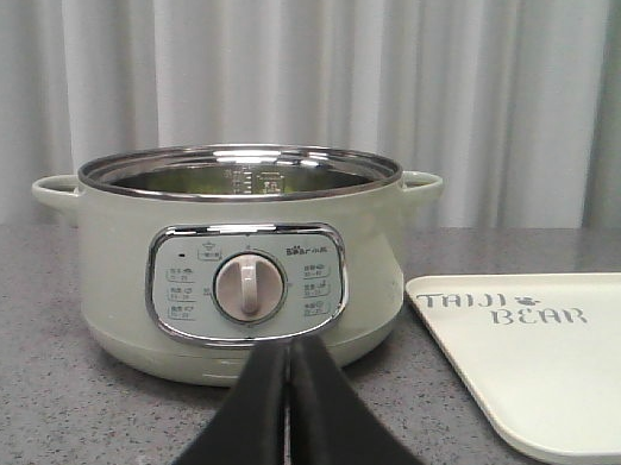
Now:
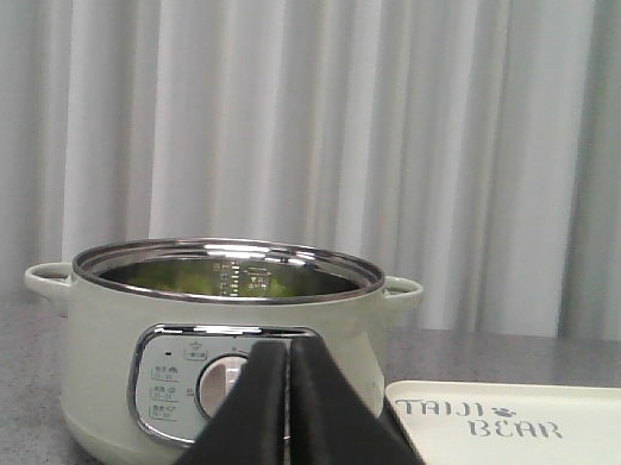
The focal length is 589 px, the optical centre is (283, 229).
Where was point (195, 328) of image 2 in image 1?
[208, 229]
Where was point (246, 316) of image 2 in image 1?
[259, 214]
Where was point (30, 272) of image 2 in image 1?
[37, 185]
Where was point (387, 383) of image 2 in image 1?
[407, 280]
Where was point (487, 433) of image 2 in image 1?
[510, 321]
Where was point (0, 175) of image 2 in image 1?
[2, 94]
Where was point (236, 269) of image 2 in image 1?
[248, 174]
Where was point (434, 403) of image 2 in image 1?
[456, 296]
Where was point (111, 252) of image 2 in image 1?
[118, 163]
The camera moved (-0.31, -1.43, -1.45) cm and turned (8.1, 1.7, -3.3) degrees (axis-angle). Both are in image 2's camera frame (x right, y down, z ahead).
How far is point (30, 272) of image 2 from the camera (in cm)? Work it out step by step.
Same point in image 1: (37, 185)
Lens distortion: small
Corrected for the turn = (37, 185) rotated by (-8.1, -1.7, 3.3) degrees = (17, 254)
Disparity in y = 254 − 272 = -18 px
Pixels from centre = 254 − 229 = 25 px
Depth = (focal length × move down − pixels from centre × move ahead) ÷ disparity = (589 × (-1.43) − 25 × (-1.45)) ÷ (-18) = (-842.27 − (-36.25)) ÷ (-18) = -806.02 ÷ (-18) = 44.8 cm
